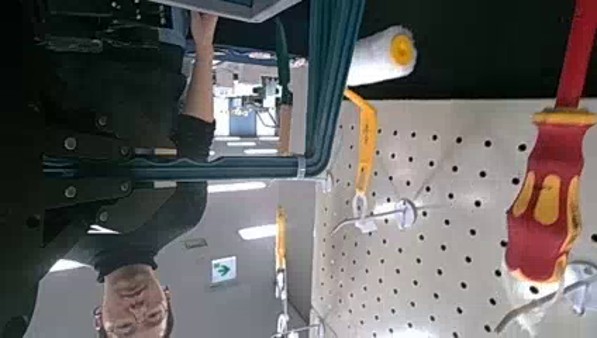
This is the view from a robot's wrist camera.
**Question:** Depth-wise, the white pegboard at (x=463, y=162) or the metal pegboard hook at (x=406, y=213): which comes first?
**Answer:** the white pegboard

